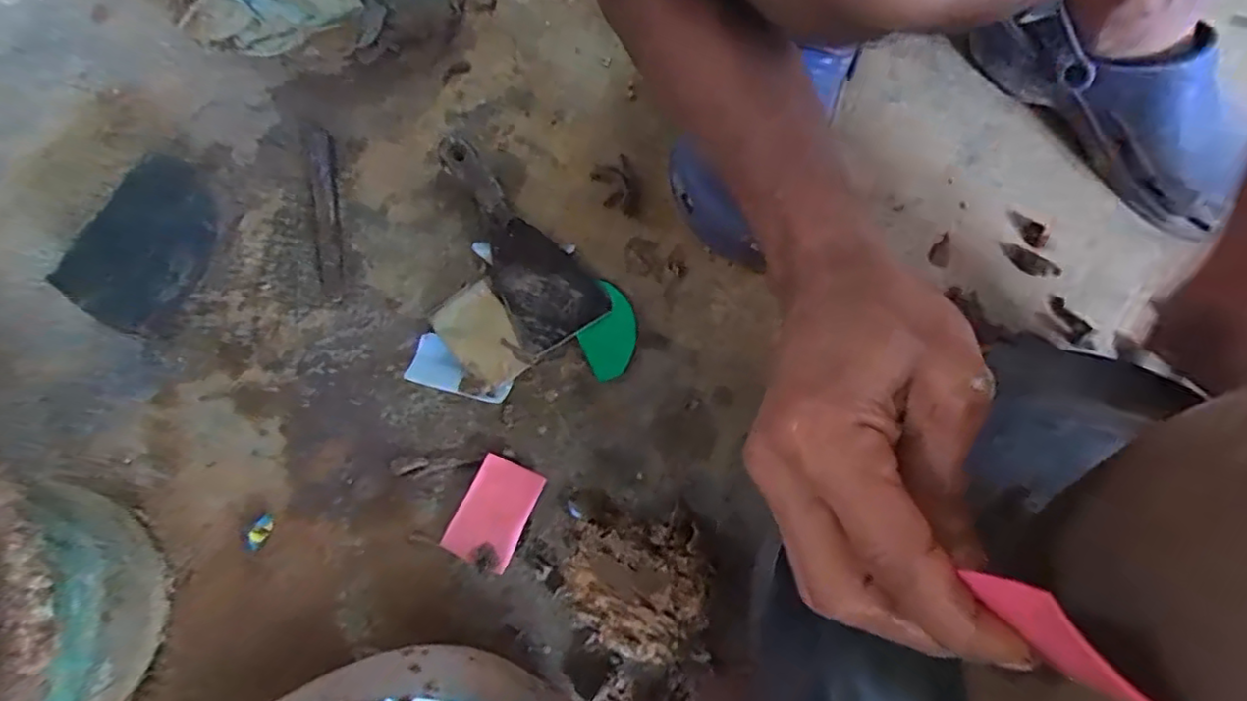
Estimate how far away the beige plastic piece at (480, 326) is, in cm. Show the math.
Edge pixels: (453, 294), (510, 382)
True size ≈ 7.8 cm
Apparent size = sqrt((510 - 453)^2 + (382 - 294)^2) = 105 px
Focal length ≈ 630 px
Depth = focal length * true size / apparent size = 630 * 7.8 / 105 = 46.8 cm
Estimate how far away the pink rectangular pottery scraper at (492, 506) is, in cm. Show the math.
Edge pixels: (515, 462), (469, 563)
True size ≈ 7.7 cm
Apparent size = sqrt((515 - 469)^2 + (563 - 462)^2) = 111 px
Depth = focal length * true size / apparent size = 630 * 7.7 / 111 = 43.7 cm
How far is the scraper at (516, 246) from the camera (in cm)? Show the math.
Edge pixels: (439, 142), (569, 338)
True size ≈ 18.2 cm
Apparent size = sqrt((569 - 439)^2 + (338 - 142)^2) = 235 px
Depth = focal length * true size / apparent size = 630 * 18.2 / 235 = 48.8 cm
